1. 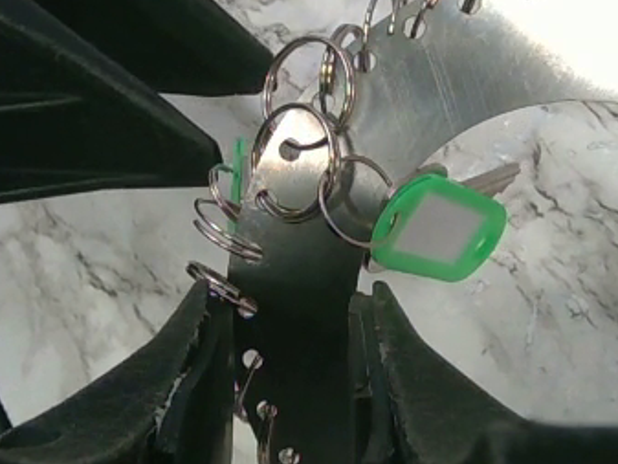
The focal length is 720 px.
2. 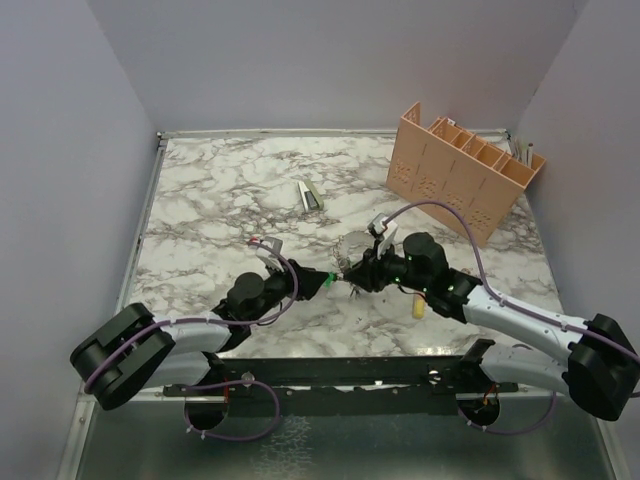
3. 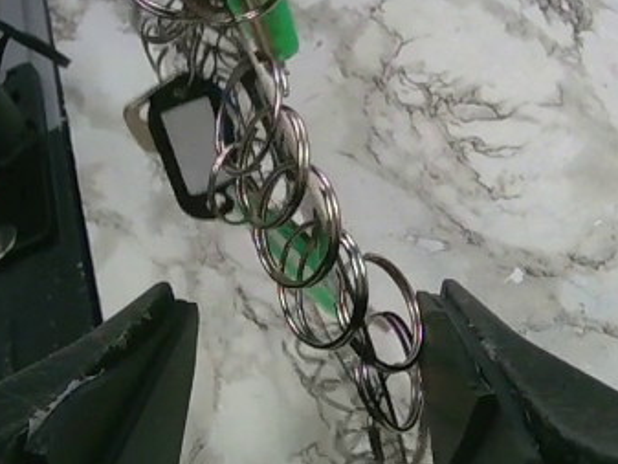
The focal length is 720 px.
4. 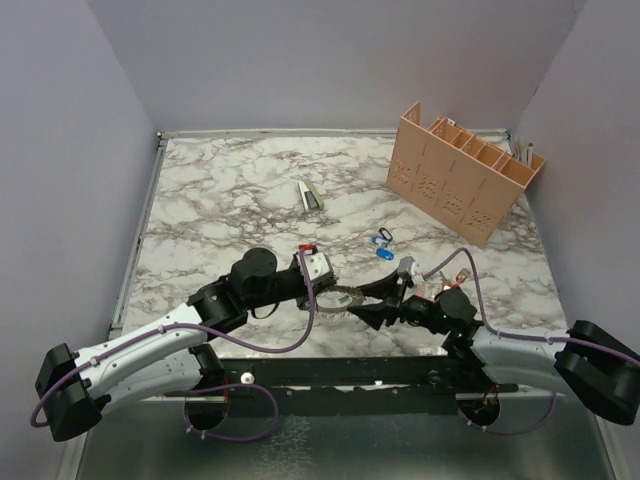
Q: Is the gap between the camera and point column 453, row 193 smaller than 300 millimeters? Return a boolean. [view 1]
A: true
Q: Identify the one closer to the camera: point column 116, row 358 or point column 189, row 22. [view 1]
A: point column 189, row 22
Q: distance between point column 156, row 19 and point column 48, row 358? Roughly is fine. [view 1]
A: 176 millimeters
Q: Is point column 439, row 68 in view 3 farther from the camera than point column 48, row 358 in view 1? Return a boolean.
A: true
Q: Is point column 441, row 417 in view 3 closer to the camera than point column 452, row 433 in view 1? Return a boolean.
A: false
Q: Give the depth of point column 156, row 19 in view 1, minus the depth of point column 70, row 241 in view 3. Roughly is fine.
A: -182 millimeters
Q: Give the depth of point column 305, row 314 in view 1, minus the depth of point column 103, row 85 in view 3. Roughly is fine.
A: -345 millimeters
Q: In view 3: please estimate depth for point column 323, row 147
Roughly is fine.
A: 385 millimeters
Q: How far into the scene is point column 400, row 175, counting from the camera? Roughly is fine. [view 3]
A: 355 millimeters
